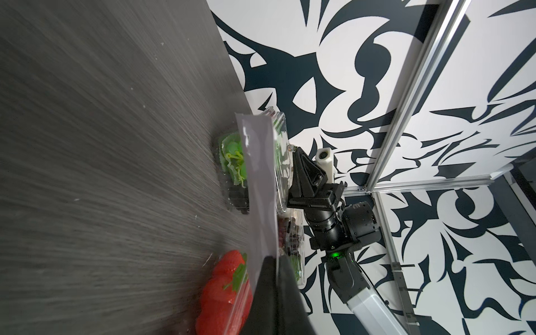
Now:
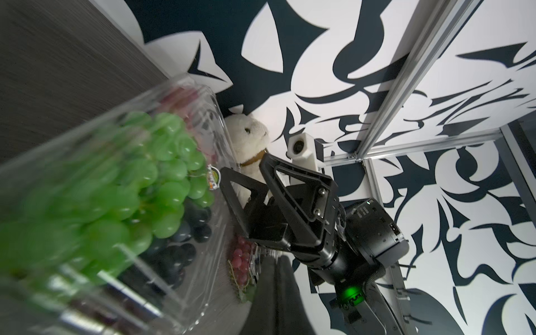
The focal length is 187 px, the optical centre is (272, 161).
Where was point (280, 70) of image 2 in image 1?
[314, 112]
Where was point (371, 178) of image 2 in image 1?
[379, 209]
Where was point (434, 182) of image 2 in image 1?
[436, 217]
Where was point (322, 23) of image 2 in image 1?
[342, 88]
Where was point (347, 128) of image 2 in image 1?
[357, 161]
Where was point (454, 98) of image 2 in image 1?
[438, 142]
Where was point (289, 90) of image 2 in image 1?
[317, 125]
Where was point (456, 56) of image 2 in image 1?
[430, 112]
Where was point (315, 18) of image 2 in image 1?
[338, 85]
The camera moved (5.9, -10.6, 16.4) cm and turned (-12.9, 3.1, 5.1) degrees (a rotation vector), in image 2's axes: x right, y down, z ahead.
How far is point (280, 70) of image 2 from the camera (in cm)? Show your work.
Match in image 1: (314, 112)
Lens distortion: small, but non-square pixels can throw off triangulation
Depth by eye ≈ 35.0 cm
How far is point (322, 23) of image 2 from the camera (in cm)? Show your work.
Match in image 1: (342, 88)
Lens distortion: small, but non-square pixels can throw off triangulation
Depth by eye ≈ 27.5 cm
